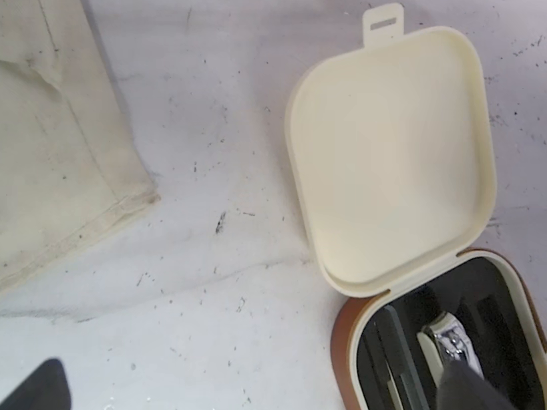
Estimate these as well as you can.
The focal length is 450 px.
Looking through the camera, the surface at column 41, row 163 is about 189 millimeters away.
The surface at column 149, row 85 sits 208 millimeters from the camera.
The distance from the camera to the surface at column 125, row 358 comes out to 207 millimeters.
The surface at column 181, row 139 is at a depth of 214 millimeters.
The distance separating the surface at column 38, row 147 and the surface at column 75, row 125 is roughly 17 millimeters.
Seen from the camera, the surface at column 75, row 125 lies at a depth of 190 millimeters.
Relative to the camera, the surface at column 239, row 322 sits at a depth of 223 millimeters.
